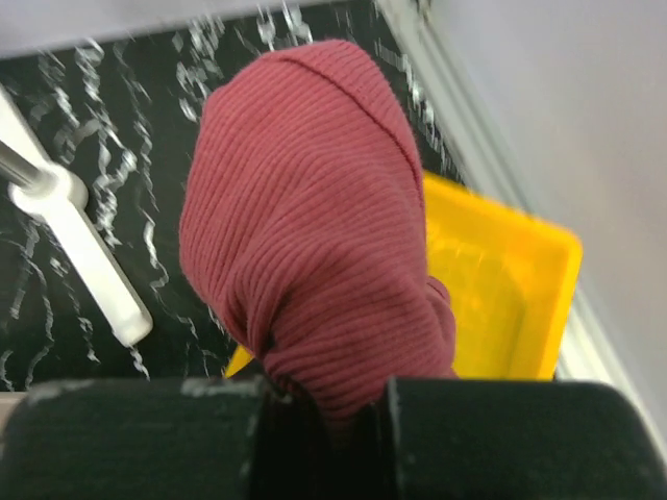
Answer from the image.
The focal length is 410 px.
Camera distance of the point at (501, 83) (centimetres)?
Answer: 49.4 cm.
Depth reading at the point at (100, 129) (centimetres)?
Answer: 46.0 cm.
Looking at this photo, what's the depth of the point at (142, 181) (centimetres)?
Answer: 44.1 cm.
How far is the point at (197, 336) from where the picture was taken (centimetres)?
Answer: 38.9 cm.
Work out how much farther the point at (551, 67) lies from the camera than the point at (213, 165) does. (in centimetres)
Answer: 33.6 cm.
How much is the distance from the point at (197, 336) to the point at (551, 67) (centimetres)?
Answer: 44.8 cm.
